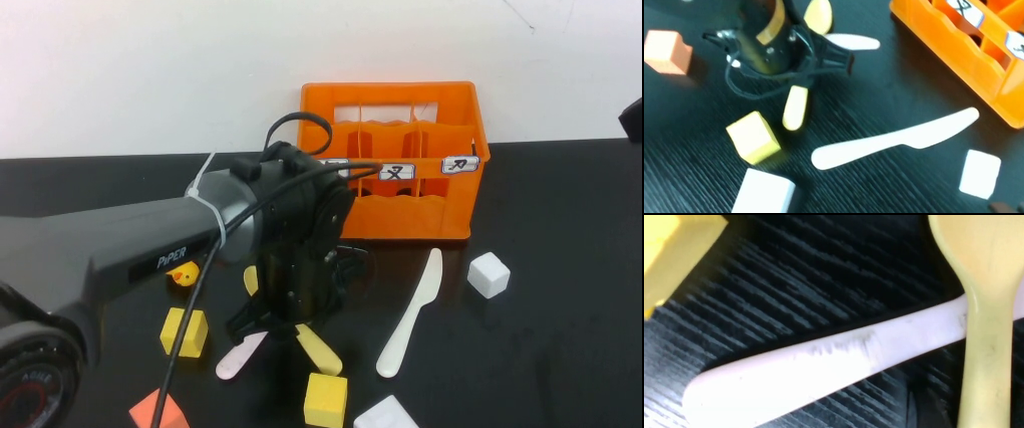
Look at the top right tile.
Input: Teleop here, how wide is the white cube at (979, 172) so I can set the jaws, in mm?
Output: 31 millimeters
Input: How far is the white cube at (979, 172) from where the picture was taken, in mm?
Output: 399 millimeters
